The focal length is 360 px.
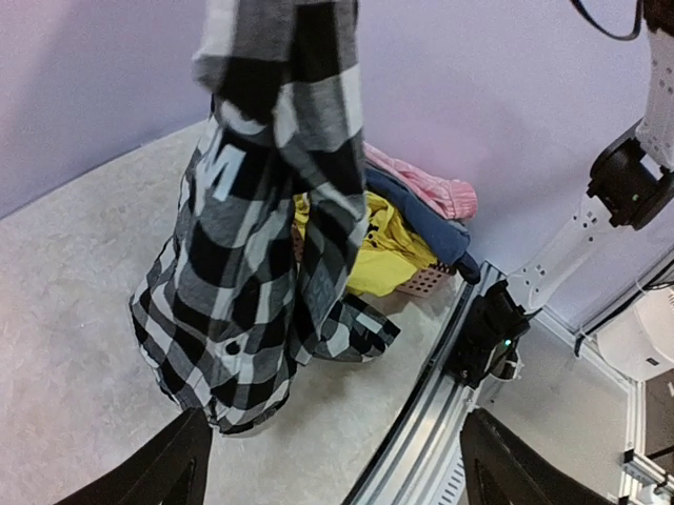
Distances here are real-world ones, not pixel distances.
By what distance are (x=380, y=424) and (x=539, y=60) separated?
0.631 meters

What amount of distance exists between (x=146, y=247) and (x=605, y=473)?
92.8 centimetres

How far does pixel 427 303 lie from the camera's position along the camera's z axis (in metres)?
0.620

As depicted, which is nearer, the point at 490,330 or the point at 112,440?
the point at 112,440

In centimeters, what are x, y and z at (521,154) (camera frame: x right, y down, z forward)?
(34.9, -17.4, 59.0)

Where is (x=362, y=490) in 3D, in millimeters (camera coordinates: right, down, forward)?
(36, 306, 379)

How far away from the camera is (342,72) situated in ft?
0.535

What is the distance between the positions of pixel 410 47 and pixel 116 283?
2.143 ft

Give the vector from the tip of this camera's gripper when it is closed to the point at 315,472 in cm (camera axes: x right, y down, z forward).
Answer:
(-2.4, 22.5, 28.9)

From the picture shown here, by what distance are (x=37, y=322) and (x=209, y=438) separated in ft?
1.567

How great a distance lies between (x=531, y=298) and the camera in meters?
0.445

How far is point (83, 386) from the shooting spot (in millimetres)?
355

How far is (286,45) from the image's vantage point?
0.133 m

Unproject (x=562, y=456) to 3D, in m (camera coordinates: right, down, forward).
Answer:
(0.401, 0.367, 0.467)

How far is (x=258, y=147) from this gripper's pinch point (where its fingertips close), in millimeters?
140

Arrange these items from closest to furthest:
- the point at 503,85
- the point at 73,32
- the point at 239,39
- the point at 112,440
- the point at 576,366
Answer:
the point at 239,39 → the point at 112,440 → the point at 73,32 → the point at 503,85 → the point at 576,366

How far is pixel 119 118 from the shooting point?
603mm

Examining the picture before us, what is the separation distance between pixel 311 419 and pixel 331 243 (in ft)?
0.975

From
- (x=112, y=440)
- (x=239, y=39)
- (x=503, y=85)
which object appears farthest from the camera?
(x=503, y=85)

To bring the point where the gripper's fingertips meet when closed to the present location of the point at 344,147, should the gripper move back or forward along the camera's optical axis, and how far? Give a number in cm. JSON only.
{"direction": "forward", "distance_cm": 9.4}

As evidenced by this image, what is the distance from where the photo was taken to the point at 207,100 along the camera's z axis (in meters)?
0.795

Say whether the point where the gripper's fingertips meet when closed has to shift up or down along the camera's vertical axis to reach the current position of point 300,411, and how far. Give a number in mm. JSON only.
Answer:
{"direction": "down", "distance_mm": 161}

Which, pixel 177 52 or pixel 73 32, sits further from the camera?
pixel 177 52

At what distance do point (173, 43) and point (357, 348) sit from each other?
2.200 ft

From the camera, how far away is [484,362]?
1.799 ft

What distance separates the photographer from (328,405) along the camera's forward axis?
44.8 cm

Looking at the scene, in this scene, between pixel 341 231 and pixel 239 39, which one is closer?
pixel 239 39
